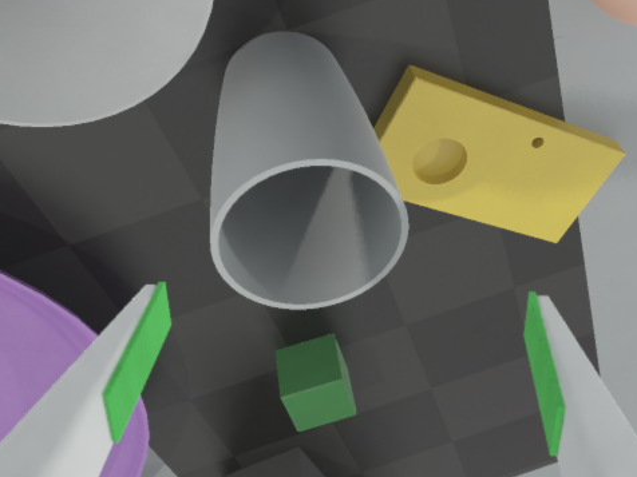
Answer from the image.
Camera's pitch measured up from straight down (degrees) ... 42 deg
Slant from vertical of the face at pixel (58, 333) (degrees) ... 62 deg
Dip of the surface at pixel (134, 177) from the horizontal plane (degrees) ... 0 deg
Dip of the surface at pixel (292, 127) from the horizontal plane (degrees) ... 88 deg
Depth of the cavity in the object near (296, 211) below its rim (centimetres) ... 8cm
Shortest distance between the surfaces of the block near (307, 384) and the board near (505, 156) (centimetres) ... 9cm
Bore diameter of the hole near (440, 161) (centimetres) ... 2cm
